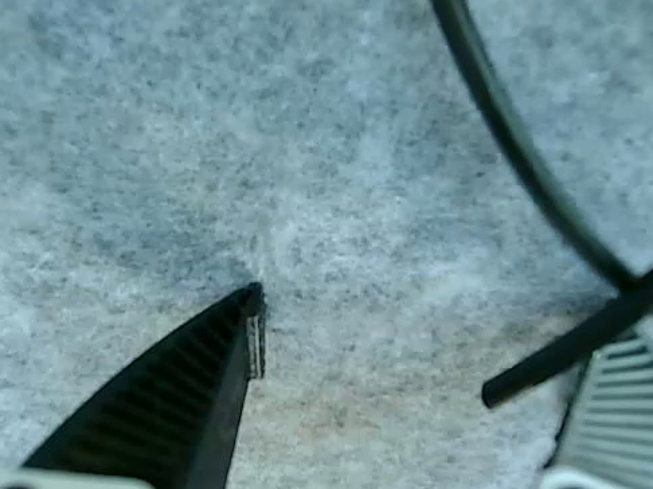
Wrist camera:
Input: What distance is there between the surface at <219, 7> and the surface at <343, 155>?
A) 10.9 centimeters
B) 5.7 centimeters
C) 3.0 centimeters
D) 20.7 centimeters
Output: C
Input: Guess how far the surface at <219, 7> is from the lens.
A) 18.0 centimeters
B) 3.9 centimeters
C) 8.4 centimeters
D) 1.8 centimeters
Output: C
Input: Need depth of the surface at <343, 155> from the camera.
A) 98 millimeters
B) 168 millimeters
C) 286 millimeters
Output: A
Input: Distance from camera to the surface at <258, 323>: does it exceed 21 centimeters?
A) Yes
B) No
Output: B
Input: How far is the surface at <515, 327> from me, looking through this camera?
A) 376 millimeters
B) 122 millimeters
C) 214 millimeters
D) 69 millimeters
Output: B
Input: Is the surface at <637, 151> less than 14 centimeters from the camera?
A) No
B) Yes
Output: B
